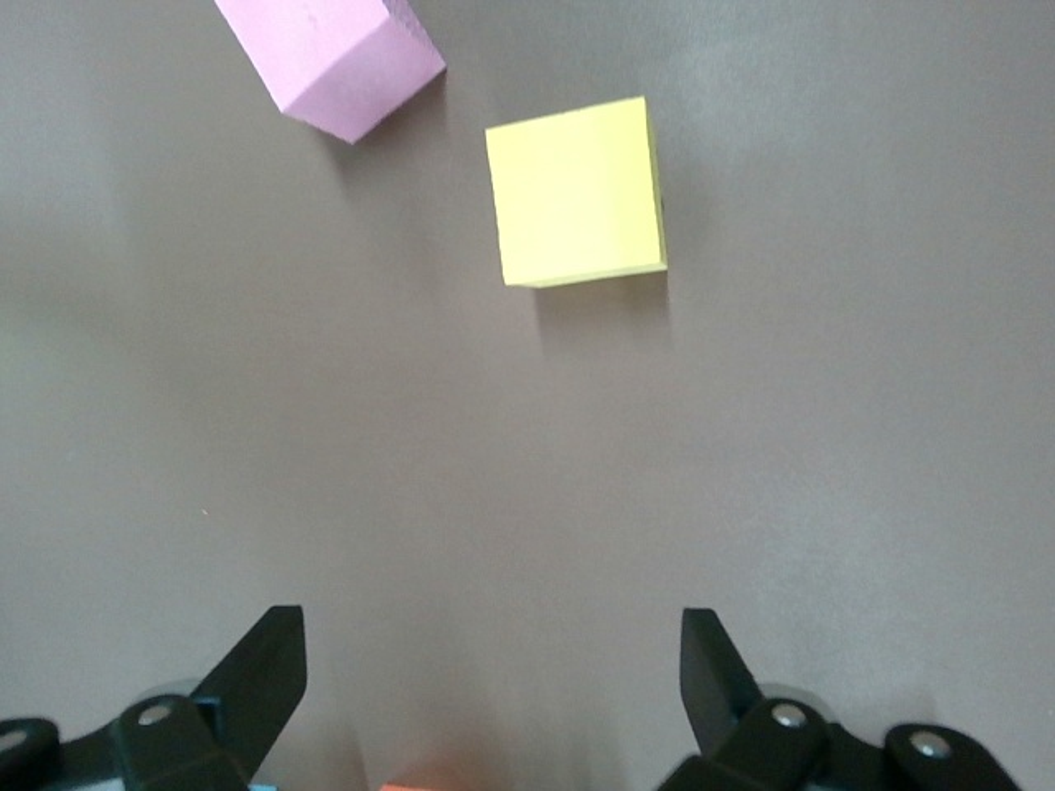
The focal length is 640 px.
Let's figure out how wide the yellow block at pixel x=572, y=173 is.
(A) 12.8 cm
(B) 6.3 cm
B
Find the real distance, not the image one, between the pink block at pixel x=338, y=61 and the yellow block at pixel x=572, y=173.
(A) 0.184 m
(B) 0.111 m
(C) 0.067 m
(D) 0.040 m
B
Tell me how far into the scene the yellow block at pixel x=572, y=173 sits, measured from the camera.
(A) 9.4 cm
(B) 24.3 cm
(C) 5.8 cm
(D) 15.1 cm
B
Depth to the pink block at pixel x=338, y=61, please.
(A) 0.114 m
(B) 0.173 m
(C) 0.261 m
C
